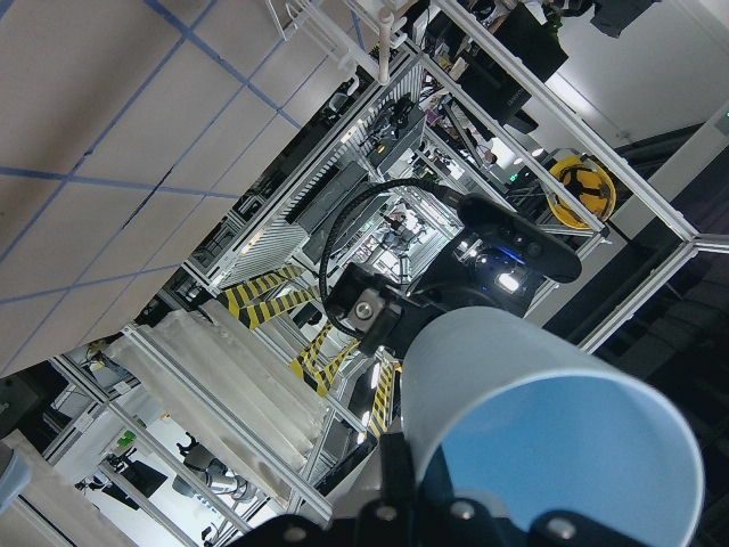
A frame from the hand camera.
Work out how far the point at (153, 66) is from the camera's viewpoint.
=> Around 640 mm
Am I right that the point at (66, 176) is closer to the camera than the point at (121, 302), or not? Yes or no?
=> Yes
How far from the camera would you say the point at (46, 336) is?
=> Around 1033 mm
